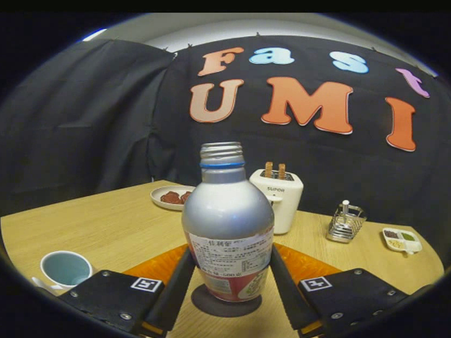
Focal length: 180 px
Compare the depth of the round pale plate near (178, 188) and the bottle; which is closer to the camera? The bottle
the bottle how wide Around 2.4 in
